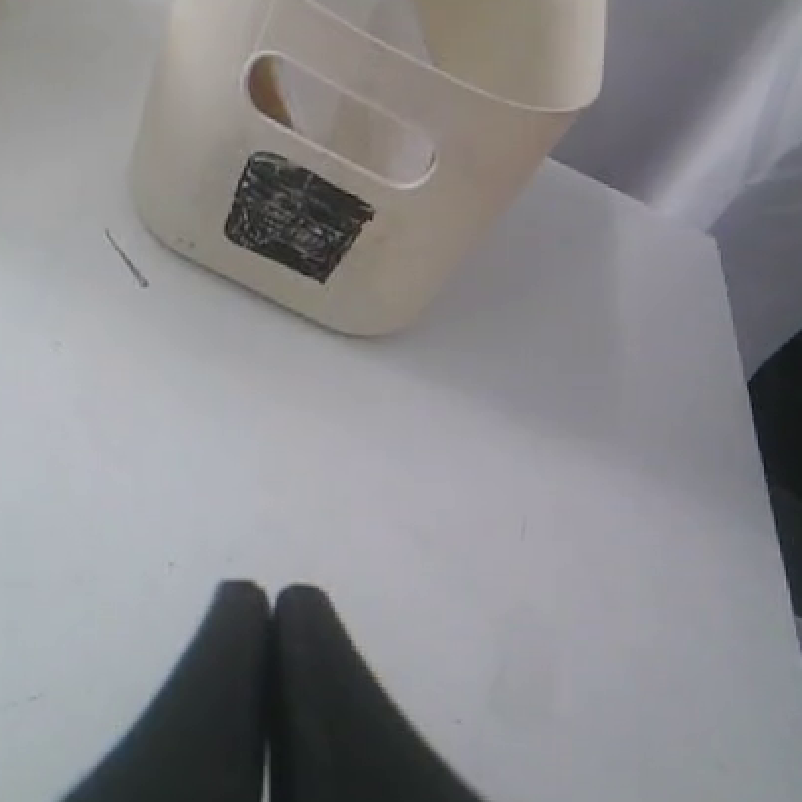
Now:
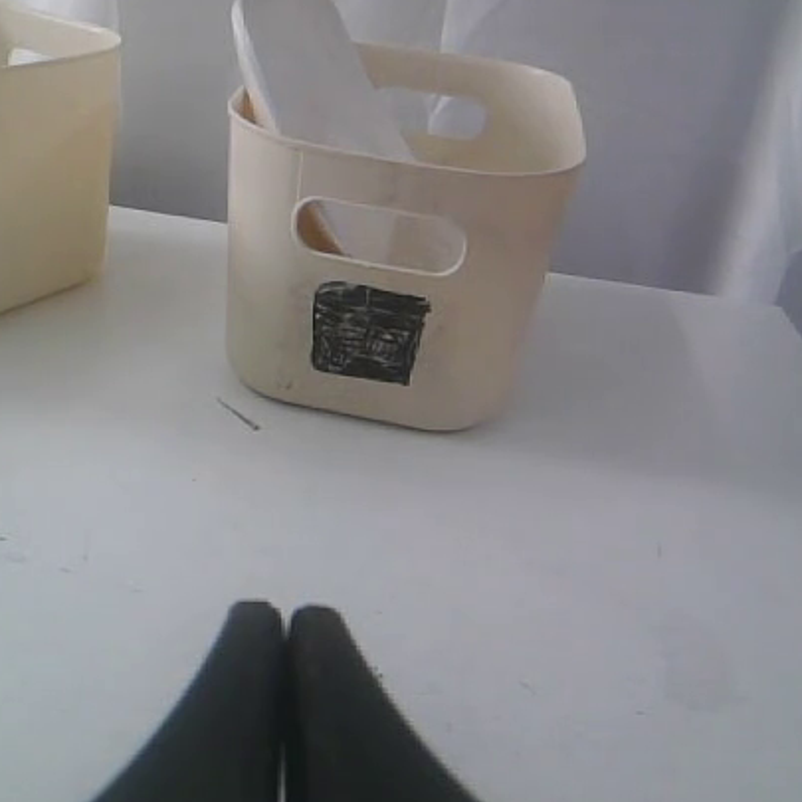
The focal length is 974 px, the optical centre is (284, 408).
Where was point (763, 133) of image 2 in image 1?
[773, 48]
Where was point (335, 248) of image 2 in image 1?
[286, 117]
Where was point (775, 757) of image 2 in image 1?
[572, 792]
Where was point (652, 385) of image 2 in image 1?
[570, 316]
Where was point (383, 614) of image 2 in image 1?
[232, 564]
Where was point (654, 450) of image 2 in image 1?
[551, 401]
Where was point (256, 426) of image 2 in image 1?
[144, 282]
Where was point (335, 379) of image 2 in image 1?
[245, 253]
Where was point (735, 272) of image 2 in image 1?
[686, 184]
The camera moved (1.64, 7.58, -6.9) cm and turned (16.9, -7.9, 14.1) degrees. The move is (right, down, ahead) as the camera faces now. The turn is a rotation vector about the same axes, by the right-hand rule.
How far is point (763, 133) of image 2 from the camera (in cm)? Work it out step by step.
Same point in image 1: (773, 48)
Lens distortion: small
Corrected for the turn = (773, 48) rotated by (-16.9, 7.9, -14.1) degrees = (835, 213)
Shift in y = 213 - 133 = 80 px
Pixels from centre = 213 - 408 = -195 px
Depth = (focal length * move down - pixels from centre * move ahead) / shift = (974 * 7.58 - (-195) * (-6.9)) / 80 = (7382.92 - 1345.5) / 80 = 6037.42 / 80 = 75.5 cm
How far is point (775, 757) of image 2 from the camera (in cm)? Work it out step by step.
Same point in image 1: (572, 792)
Lens distortion: small
Corrected for the turn = (572, 792) rotated by (-16.9, 7.9, -14.1) degrees = (943, 1089)
Shift in y = 1089 - 757 = 332 px
Pixels from centre = 1089 - 408 = 681 px
Depth = (focal length * move down - pixels from centre * move ahead) / shift = (974 * 7.58 - 681 * (-6.9)) / 332 = (7382.92 - (-4698.9)) / 332 = 12081.82 / 332 = 36.4 cm
